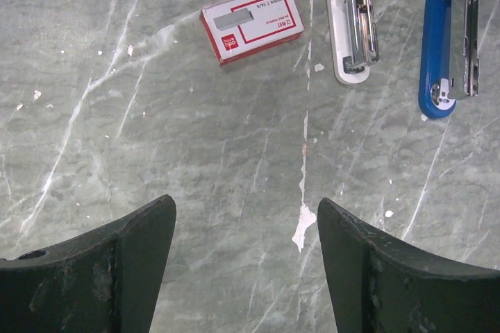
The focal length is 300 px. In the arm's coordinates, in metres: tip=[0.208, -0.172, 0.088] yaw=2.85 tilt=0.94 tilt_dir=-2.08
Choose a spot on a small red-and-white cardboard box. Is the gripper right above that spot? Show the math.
Small red-and-white cardboard box: at (251, 26)
Where the gripper would land: (219, 193)
Offset right in the picture ≈ 0.018 m
Offset up in the picture ≈ 0.121 m
Picture right, in the arm's axes = (cos(yaw), sin(yaw)) = (cos(2.85), sin(2.85)) = (-0.958, 0.287)
Picture up, in the arm's axes = (-sin(yaw), cos(yaw)) = (-0.287, -0.958)
Move = offset right * picture right + offset up * picture up = 0.018 * (-0.958, 0.287) + 0.121 * (-0.287, -0.958) = (-0.052, -0.111) m
New position = tip + move = (0.208, -0.172) + (-0.052, -0.111) = (0.156, -0.283) m
Length of the move = sqrt((-0.052)^2 + (-0.111)^2) = 0.123 m
Lined up (within 0.02 m)? 0.123 >= 0.02, so no
